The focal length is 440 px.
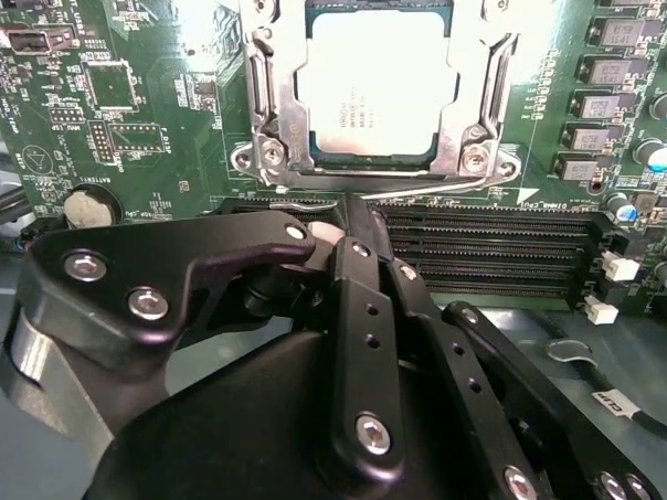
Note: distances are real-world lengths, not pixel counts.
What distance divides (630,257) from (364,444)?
0.136m

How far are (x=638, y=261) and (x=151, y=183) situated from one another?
183 mm

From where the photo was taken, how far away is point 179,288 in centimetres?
7.5

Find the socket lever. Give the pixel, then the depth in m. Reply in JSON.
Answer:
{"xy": [425, 191], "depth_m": 0.161}

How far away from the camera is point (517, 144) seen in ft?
0.492

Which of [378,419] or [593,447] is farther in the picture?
[593,447]

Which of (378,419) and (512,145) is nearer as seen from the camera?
(378,419)

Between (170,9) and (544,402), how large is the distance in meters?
0.154

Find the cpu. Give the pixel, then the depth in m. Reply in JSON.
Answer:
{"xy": [371, 82], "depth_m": 0.136}

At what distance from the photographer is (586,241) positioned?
0.162 m

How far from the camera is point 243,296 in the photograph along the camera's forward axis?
10.8cm

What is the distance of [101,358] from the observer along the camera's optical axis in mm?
65

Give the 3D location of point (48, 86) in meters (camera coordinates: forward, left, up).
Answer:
(0.155, 0.104, 0.060)

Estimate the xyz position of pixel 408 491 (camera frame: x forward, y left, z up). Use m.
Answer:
(0.065, -0.011, -0.036)

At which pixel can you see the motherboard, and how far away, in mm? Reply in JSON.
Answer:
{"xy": [139, 136], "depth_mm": 162}

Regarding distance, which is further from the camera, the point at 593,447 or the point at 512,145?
the point at 512,145

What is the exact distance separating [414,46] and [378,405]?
0.107m

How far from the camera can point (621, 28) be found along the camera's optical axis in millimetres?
123

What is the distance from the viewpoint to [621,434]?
14.5cm

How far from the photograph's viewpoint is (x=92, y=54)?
147mm
